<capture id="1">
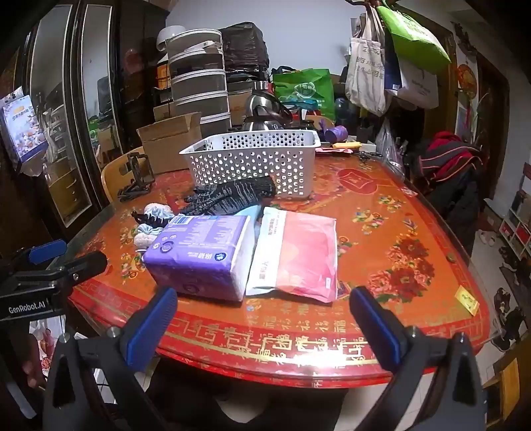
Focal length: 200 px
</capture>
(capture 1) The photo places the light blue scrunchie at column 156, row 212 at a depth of 31.7 cm.
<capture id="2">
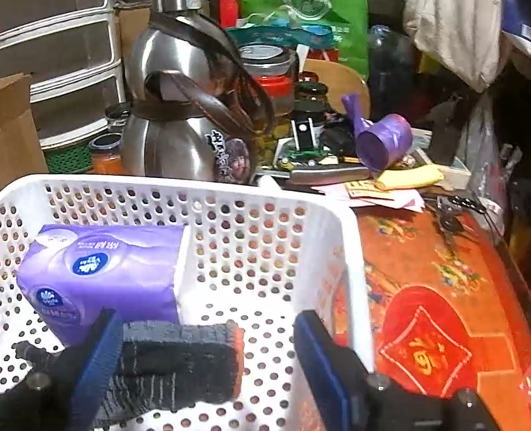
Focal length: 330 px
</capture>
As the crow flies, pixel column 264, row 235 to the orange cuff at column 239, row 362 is 10.2 cm.
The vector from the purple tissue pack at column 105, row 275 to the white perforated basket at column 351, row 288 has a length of 14.8 cm.
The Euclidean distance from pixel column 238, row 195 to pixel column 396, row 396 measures 19.1 cm.
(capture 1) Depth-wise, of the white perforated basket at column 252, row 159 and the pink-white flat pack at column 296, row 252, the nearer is the pink-white flat pack.
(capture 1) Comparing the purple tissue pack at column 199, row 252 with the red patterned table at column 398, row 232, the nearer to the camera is the purple tissue pack.
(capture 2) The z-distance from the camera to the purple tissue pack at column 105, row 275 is 18.6 cm.
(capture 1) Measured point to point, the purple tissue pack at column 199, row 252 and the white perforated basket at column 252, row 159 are 23.7 cm apart.
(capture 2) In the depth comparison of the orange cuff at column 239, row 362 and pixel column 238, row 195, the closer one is the orange cuff at column 239, row 362.
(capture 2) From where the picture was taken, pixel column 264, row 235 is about 26.2 cm away.
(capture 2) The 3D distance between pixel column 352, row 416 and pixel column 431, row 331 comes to 27.2 cm.
